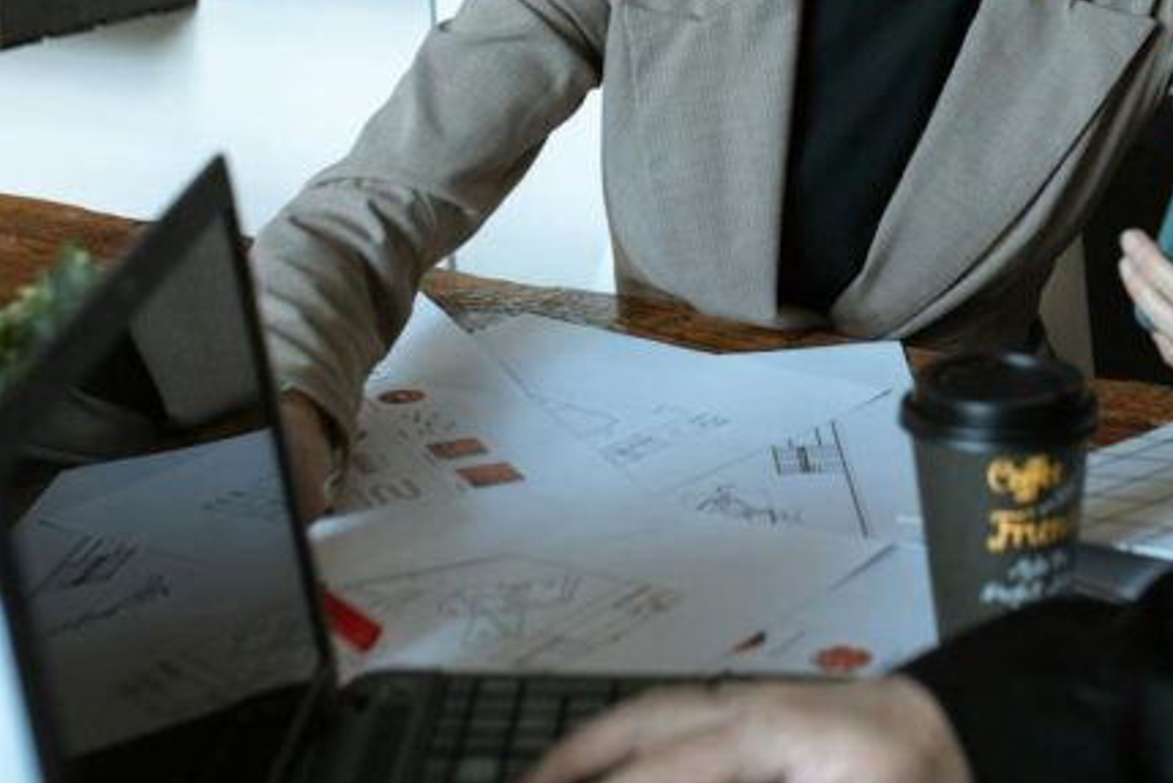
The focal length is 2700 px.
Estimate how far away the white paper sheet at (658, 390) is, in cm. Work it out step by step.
Edges: (470, 340), (893, 380)
True span: about 26.7 cm
Span in the image = sqrt((893 - 470)^2 + (380 - 340)^2) = 425 px
Distance from the camera = focal length * true span / span in the image = 2700 * 26.7 / 425 = 169.6 cm
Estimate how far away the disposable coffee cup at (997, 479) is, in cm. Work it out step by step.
Edges: (979, 351), (979, 625)
True span: about 13.0 cm
Span in the image = 625 - 351 = 274 px
Distance from the camera = focal length * true span / span in the image = 2700 * 13.0 / 274 = 128.1 cm
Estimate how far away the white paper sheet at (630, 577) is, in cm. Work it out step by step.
Edges: (315, 549), (867, 563)
True span: about 28.1 cm
Span in the image = sqrt((867 - 315)^2 + (563 - 549)^2) = 552 px
Distance from the camera = focal length * true span / span in the image = 2700 * 28.1 / 552 = 137.4 cm
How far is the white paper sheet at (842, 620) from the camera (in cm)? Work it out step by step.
Edges: (735, 675), (917, 541)
True span: about 11.0 cm
Span in the image = sqrt((917 - 735)^2 + (675 - 541)^2) = 226 px
Distance from the camera = focal length * true span / span in the image = 2700 * 11.0 / 226 = 131.4 cm
